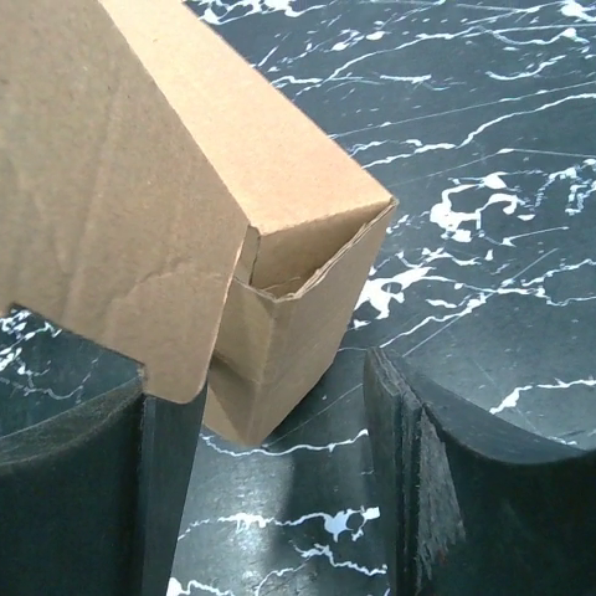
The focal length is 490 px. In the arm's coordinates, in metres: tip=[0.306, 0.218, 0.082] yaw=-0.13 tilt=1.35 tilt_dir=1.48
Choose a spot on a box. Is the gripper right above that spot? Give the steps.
Box: at (316, 210)
Going straight down, the gripper lands at: (281, 357)
Gap right in the picture ≈ 0.016 m
Gap up in the picture ≈ 0.028 m
Picture right, in the arm's axes = (cos(yaw), sin(yaw)) = (cos(-0.13), sin(-0.13)) = (0.992, -0.130)
Picture up, in the arm's axes = (-sin(yaw), cos(yaw)) = (0.130, 0.992)
Move = gap right · picture right + gap up · picture up = 0.016 · (0.992, -0.130) + 0.028 · (0.130, 0.992) = (0.020, 0.026) m
Goal = tip + move = (0.306, 0.218) + (0.020, 0.026) = (0.326, 0.244) m
Distance to move = √(0.020² + 0.026²) = 0.033 m
Lined up (within 0.02 m)? 0.033 ≥ 0.02, so no
